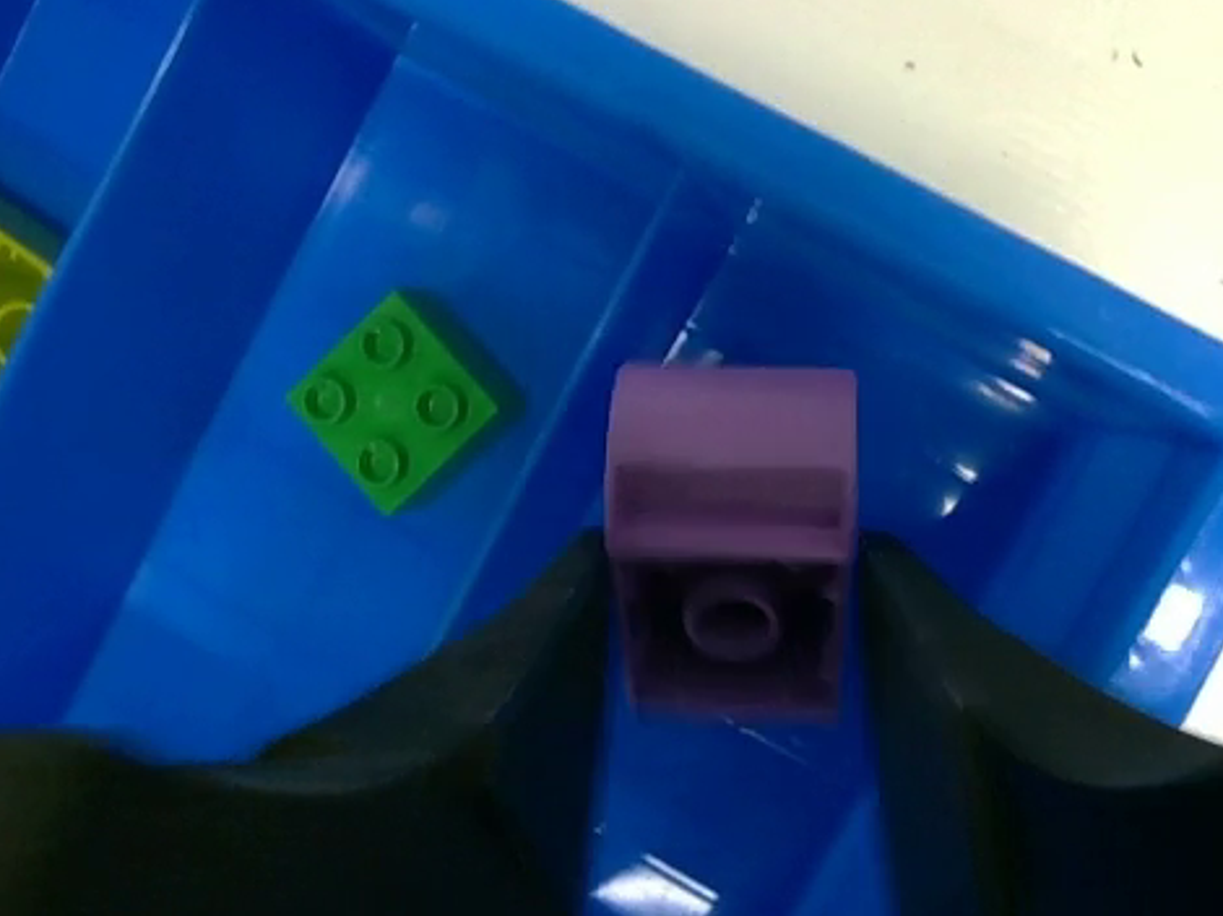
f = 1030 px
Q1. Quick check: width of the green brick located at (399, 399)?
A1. 3.2 cm.

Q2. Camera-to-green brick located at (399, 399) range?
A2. 19.7 cm.

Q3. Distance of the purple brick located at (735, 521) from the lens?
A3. 12.9 cm.

